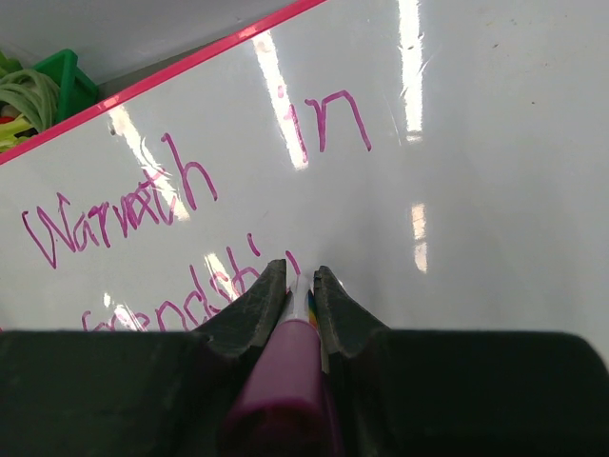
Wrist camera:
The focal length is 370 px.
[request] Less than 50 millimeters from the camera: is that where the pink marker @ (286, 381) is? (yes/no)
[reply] No.
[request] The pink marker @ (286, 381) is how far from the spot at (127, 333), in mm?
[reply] Roughly 38 millimeters.
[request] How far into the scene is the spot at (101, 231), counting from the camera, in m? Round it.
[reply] Roughly 0.22 meters.
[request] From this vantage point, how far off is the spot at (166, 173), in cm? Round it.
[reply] Roughly 21 centimeters.
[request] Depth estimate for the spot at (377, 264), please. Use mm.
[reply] Roughly 200 millimeters.
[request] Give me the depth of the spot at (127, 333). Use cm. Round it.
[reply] Roughly 3 centimeters.
